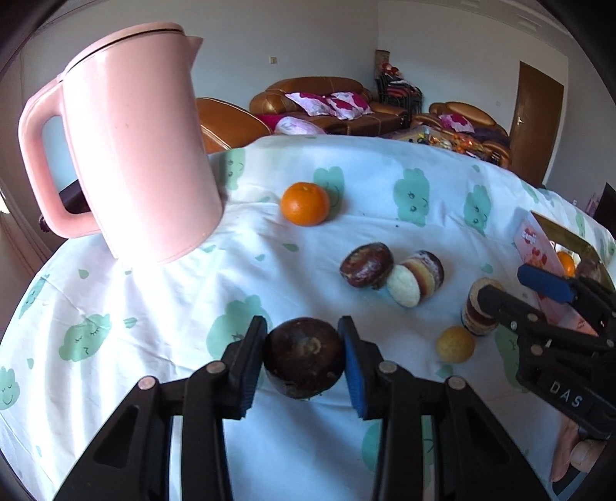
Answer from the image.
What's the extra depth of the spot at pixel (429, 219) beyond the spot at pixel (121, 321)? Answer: 79 millimetres
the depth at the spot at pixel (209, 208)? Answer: 221 millimetres
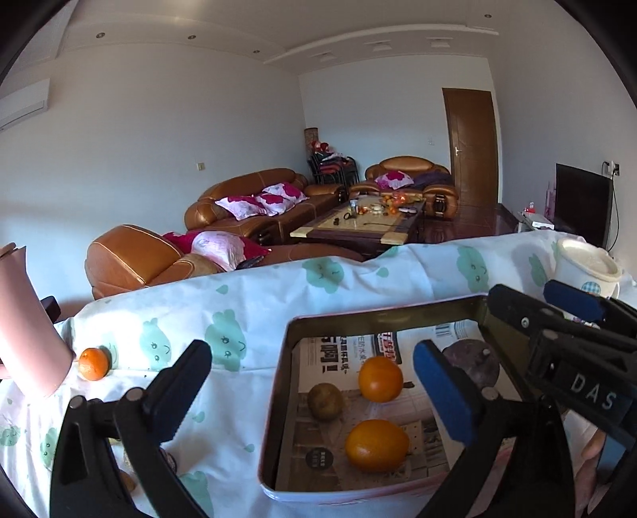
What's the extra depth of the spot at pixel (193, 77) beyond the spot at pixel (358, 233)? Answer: 491 millimetres
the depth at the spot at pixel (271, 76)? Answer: 3101 millimetres
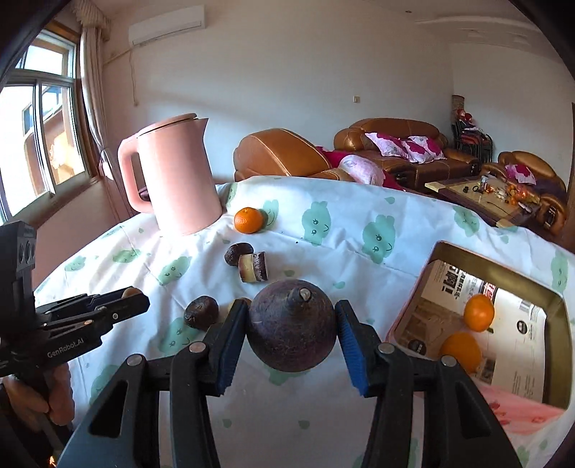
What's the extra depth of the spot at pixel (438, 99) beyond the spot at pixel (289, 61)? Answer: 756 millimetres
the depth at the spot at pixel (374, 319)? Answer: 191 millimetres
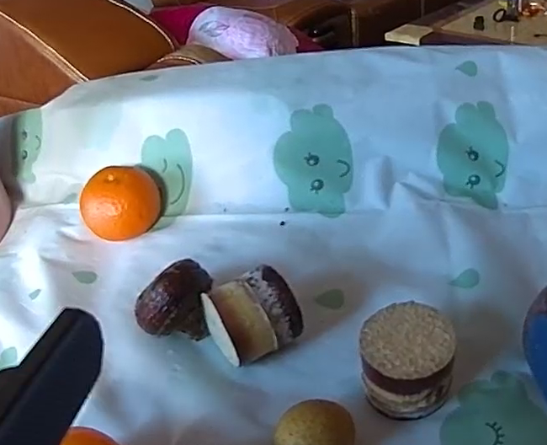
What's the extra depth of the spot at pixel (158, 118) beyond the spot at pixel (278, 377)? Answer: 113 millimetres
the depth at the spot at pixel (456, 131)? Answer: 277 millimetres
